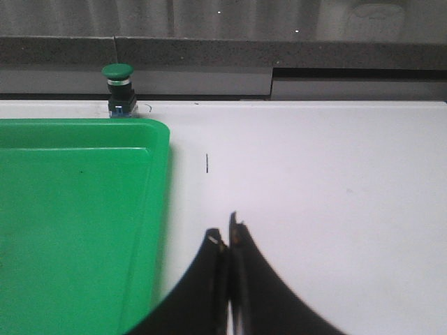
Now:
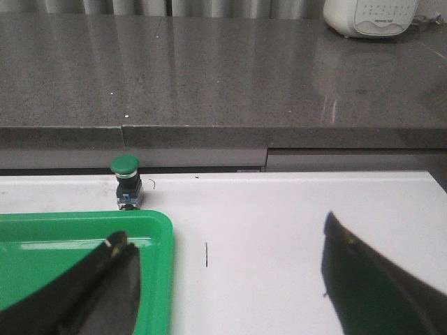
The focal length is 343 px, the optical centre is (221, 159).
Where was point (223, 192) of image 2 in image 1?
[225, 115]
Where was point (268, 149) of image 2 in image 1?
[273, 71]
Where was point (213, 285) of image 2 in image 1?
[214, 188]
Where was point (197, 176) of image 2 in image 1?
[197, 103]
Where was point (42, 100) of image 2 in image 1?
[30, 19]
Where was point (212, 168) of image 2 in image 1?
[213, 95]
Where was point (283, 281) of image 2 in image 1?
[292, 185]
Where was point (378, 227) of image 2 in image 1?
[395, 143]
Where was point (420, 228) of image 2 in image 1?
[440, 144]
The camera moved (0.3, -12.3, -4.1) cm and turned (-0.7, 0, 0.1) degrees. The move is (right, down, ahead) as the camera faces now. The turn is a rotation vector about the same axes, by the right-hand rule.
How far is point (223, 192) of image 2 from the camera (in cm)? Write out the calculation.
Match in image 1: (225, 115)
Lens distortion: small
Corrected for the turn = (225, 115) rotated by (0.7, 0, -0.1) degrees = (225, 111)
Disparity in y = 111 - 192 = -81 px
Pixels from centre = 111 - 159 = -48 px
Depth = (focal length * move down - pixels from centre * move ahead) / disparity = (343 * (-12.3) - (-48) * (-4.1)) / (-81) = (-4218.9 - 196.8) / (-81) = -4415.7 / (-81) = 54.5 cm
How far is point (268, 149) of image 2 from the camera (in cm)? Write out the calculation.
Match in image 1: (273, 71)
Lens distortion: small
Corrected for the turn = (273, 71) rotated by (0.7, 0, -0.1) degrees = (273, 66)
Disparity in y = 66 - 149 = -83 px
Pixels from centre = 66 - 159 = -93 px
Depth = (focal length * move down - pixels from centre * move ahead) / disparity = (343 * (-12.3) - (-93) * (-4.1)) / (-83) = (-4218.9 - 381.3) / (-83) = -4600.2 / (-83) = 55.4 cm
